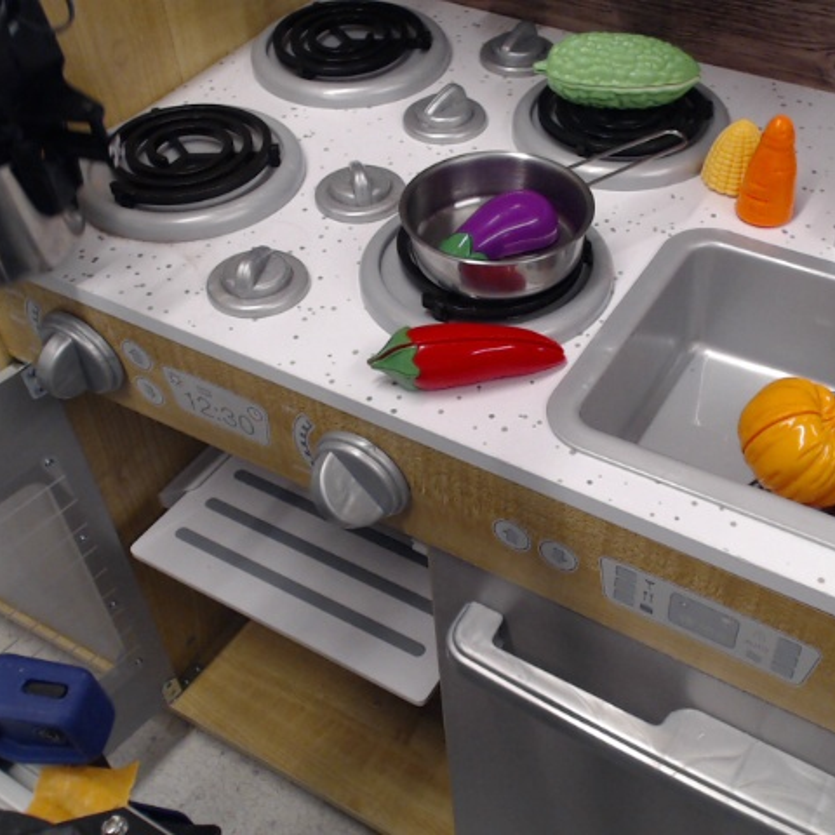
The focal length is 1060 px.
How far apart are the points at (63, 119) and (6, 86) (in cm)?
2.7
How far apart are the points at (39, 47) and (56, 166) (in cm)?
5.3
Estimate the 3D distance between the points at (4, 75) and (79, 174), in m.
0.07
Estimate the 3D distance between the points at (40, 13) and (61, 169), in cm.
7.5
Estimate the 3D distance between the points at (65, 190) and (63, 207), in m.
0.01
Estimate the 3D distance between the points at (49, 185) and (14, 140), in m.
0.03
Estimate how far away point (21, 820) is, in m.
0.26
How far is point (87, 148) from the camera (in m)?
0.49
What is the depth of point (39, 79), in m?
0.49
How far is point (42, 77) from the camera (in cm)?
49.1
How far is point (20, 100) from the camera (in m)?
0.48
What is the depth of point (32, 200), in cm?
53.3
